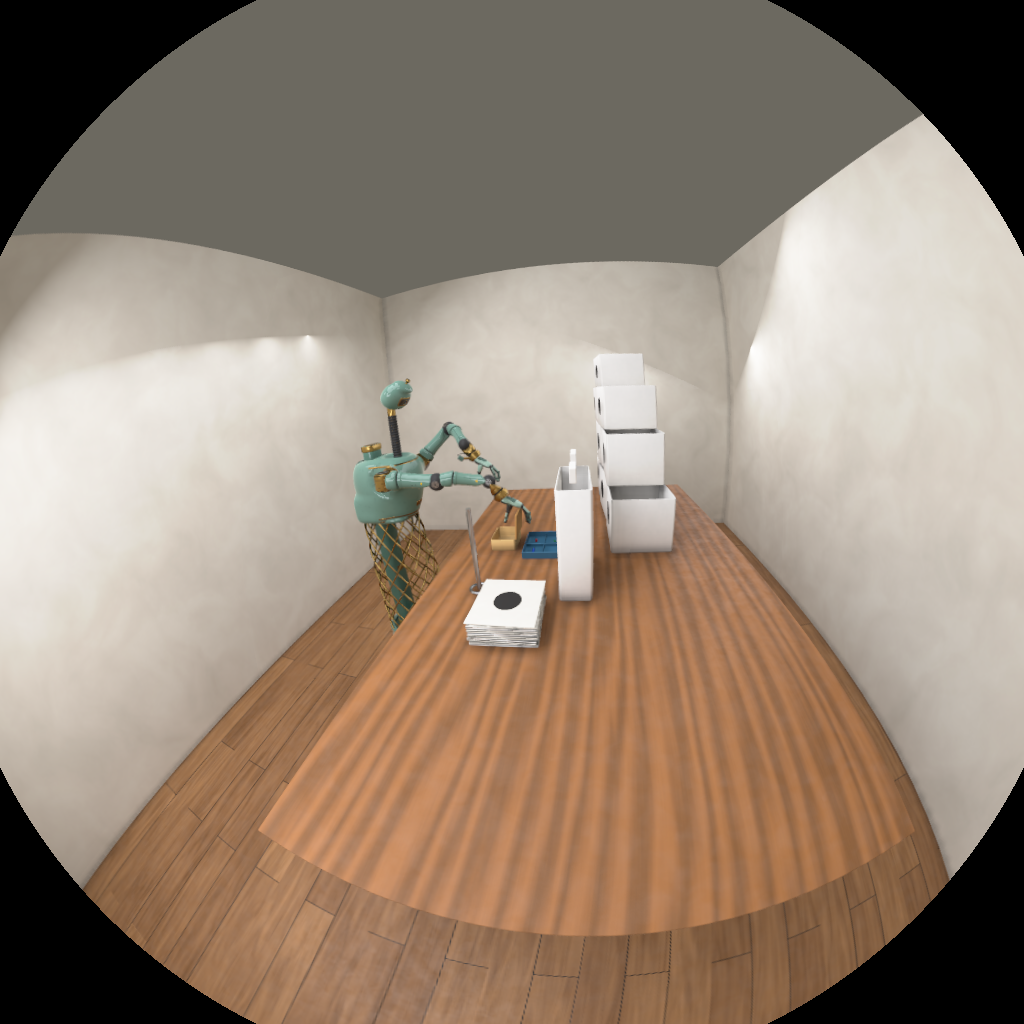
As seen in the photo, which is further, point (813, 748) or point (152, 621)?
point (152, 621)

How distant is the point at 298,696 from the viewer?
4.802ft

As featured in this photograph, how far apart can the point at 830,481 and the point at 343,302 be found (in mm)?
3838

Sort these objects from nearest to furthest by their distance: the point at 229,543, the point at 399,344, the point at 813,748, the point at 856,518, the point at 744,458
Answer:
the point at 813,748
the point at 856,518
the point at 229,543
the point at 744,458
the point at 399,344

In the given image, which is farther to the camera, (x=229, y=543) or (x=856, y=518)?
(x=229, y=543)

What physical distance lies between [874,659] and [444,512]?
3795mm

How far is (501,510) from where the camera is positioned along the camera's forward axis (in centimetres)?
184.5

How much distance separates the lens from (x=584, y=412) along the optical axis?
10.025 ft

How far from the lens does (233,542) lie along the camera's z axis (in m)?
1.520

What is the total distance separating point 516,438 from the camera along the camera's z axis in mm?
3255

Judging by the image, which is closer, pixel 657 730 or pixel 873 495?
pixel 657 730

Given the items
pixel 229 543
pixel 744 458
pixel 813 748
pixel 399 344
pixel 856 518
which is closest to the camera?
pixel 813 748

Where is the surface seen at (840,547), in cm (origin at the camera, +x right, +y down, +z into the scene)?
(183.3, 19.8, 129.8)

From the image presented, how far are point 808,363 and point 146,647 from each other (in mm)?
3908

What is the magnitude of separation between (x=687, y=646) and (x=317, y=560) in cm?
241.5

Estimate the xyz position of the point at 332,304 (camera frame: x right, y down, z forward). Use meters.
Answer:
(-1.499, -1.733, 2.248)

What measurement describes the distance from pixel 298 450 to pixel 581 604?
2147mm

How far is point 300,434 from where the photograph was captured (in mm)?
2087

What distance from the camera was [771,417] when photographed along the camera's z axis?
2018mm

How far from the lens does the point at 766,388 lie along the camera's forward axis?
2.021 metres

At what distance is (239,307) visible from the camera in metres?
1.373

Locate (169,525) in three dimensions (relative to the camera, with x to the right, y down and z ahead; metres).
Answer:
(-1.682, 0.066, 1.097)

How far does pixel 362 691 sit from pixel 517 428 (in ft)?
9.327
